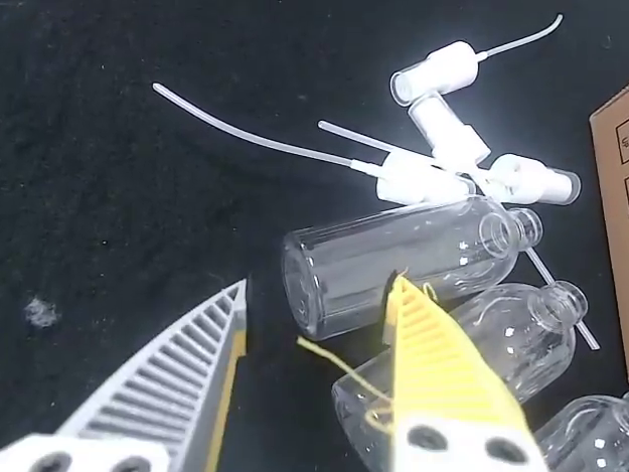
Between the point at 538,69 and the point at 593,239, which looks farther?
the point at 538,69

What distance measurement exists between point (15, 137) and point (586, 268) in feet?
0.902

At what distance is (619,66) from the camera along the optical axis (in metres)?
0.296

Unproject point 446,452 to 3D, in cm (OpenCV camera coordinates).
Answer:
(2.2, 3.5, 7.6)

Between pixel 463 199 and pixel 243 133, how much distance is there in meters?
0.106

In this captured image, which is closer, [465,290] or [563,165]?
[465,290]

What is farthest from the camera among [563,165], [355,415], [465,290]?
[563,165]

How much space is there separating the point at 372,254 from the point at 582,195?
5.87 inches

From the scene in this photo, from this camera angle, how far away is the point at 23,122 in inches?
7.75

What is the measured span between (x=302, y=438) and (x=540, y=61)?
0.831 feet

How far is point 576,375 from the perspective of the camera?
0.213 meters

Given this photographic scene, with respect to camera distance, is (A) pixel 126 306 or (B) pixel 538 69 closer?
(A) pixel 126 306

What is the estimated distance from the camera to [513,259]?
7.71 inches

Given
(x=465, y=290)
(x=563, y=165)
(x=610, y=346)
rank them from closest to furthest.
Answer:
(x=465, y=290), (x=610, y=346), (x=563, y=165)

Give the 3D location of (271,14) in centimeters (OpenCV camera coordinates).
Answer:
(-2.4, -12.0, 24.8)

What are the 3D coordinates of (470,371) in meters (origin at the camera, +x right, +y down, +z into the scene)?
(0.033, 0.028, 0.098)

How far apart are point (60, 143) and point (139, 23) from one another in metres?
0.077

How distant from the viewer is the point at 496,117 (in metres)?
0.256

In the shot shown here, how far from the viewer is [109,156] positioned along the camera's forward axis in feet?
0.655

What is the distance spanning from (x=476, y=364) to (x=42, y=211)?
0.173m

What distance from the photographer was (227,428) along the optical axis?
17.2 centimetres

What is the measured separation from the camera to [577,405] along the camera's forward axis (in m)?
0.198

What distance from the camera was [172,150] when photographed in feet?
0.679
